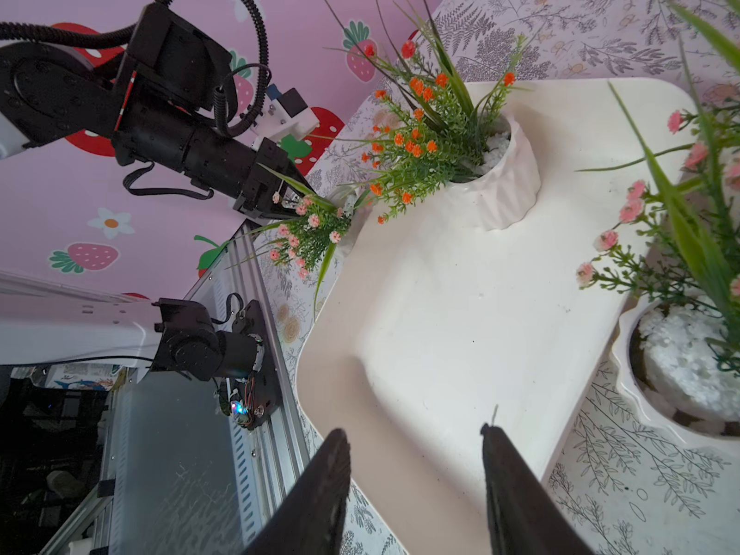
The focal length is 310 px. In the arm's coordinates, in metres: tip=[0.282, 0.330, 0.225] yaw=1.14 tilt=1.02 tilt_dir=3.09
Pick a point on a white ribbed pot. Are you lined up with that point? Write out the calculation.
White ribbed pot: at (493, 199)
Going straight down, the gripper lands at: (544, 441)
Offset right in the image: about -0.002 m
Offset up in the image: about 0.192 m
Image right, in the arm's axes = (cos(yaw), sin(yaw)) = (cos(1.14), sin(1.14)) = (0.418, 0.909)
Image up, in the arm's axes = (-sin(yaw), cos(yaw)) = (-0.909, 0.418)
Move = offset right * image right + offset up * image up = -0.002 * (0.418, 0.909) + 0.192 * (-0.909, 0.418) = (-0.175, 0.078) m
Target = tip + move = (0.282, 0.330) + (-0.175, 0.078) = (0.107, 0.408) m
Distance to move = sqrt((-0.175)^2 + 0.078^2) = 0.192 m
Lined up (within 0.02 m)? 0.192 >= 0.02, so no
